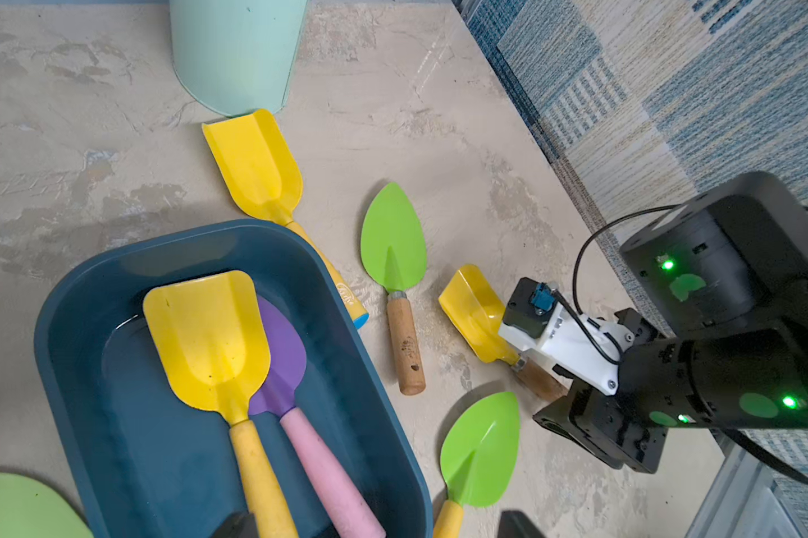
Would you be wrong to say the yellow shovel at (208, 339) is in neither the centre nor the right of the picture? Answer: no
Would it be wrong to say the yellow shovel at (208, 339) is in the left half of the picture? Answer: no
